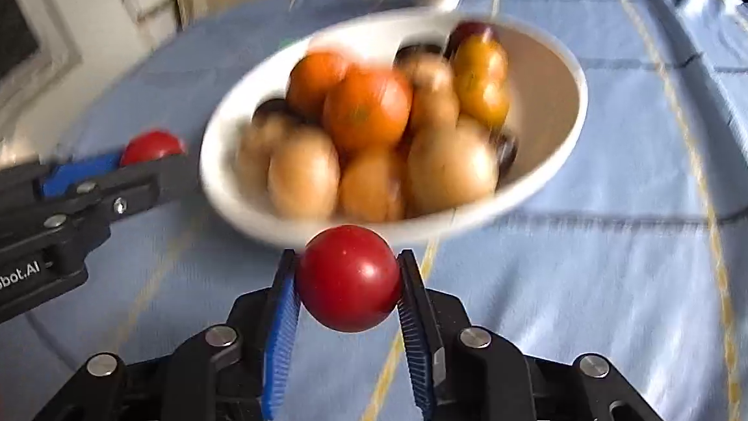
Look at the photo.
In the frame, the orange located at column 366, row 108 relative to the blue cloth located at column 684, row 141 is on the left.
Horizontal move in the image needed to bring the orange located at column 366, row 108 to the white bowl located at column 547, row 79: right.
